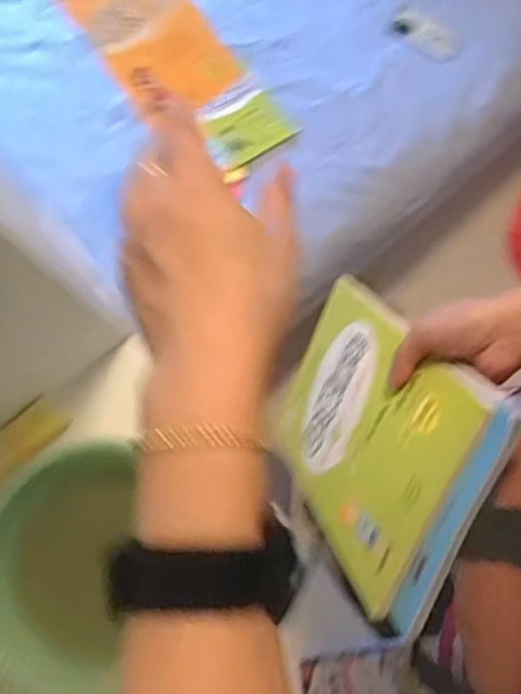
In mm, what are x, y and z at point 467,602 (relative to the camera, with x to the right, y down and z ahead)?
(137, 163, 438)

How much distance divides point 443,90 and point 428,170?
0.234m

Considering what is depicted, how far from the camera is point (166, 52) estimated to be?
89.3 cm

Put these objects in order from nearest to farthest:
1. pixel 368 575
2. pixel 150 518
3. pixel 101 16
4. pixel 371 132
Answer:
pixel 150 518
pixel 368 575
pixel 101 16
pixel 371 132

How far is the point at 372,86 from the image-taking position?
4.460ft

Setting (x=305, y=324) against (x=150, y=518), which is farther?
(x=305, y=324)

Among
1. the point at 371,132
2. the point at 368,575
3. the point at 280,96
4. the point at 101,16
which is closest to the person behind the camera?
the point at 368,575

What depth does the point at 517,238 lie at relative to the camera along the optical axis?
1.545 m

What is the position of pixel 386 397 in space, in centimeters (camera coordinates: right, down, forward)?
(9.8, 3.5, 49.6)

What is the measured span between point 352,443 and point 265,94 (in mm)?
1029

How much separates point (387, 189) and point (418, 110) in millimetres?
283

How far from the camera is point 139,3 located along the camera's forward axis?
0.847 m

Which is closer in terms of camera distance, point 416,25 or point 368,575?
point 368,575

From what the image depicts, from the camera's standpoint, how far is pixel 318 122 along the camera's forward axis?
4.366 feet

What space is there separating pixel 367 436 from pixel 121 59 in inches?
26.45

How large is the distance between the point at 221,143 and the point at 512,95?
2.204 feet

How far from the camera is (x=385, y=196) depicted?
1.319 meters

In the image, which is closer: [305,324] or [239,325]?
[239,325]

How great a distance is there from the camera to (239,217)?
0.266 m

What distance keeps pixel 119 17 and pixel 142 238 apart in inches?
28.60

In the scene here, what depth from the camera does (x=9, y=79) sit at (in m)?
1.326

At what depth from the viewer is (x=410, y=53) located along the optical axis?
1.364m

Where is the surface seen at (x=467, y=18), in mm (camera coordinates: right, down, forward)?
(576, -914, 1660)
